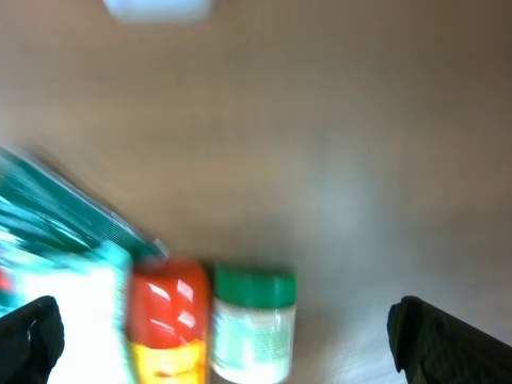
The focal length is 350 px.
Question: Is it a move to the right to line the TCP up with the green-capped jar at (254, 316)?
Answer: Yes

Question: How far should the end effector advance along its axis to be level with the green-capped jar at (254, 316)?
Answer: That'd be 11.6cm.

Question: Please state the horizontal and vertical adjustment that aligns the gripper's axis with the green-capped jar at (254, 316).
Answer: You'd move 1.8cm right and 11.9cm down.

